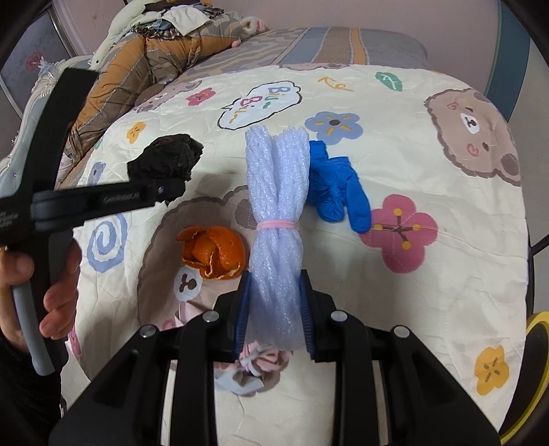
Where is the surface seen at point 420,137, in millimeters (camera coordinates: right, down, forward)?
(195, -114, 218)

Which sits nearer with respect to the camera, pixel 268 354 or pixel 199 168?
pixel 268 354

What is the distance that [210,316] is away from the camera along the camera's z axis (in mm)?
77

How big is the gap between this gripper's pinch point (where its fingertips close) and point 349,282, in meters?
0.084

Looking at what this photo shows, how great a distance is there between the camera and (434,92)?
0.870ft

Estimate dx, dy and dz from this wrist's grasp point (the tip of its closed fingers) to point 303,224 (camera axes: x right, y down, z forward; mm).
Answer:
(28, -35, 88)

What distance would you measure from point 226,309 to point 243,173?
0.716ft

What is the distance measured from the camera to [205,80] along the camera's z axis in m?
0.489

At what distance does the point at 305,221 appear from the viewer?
21.8 centimetres

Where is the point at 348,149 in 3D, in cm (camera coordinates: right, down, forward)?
(9.0, -9.2, 24.1)

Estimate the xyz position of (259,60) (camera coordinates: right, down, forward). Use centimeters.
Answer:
(-6.3, -63.6, 64.9)

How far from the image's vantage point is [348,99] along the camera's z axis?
1.007 feet

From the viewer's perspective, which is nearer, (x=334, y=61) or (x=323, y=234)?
(x=323, y=234)

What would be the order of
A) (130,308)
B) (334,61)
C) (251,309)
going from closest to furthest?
(251,309), (130,308), (334,61)

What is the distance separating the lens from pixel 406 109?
246mm

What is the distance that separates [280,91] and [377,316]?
1.350ft

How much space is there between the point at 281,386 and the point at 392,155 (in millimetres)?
277

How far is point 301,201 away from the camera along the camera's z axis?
13.2 centimetres

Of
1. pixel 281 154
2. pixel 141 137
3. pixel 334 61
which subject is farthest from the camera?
pixel 334 61

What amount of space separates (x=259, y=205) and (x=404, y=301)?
15.0 cm

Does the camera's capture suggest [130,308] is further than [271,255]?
Yes

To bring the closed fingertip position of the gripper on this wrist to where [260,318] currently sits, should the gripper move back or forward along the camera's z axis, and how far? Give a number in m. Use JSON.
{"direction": "back", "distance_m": 0.021}

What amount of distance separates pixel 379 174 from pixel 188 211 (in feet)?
0.804

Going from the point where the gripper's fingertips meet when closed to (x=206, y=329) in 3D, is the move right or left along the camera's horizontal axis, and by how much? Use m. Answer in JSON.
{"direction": "left", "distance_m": 0.027}

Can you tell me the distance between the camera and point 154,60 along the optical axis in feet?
2.206

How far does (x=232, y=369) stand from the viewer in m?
0.134

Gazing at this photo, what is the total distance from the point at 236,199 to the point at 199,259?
8.9 cm
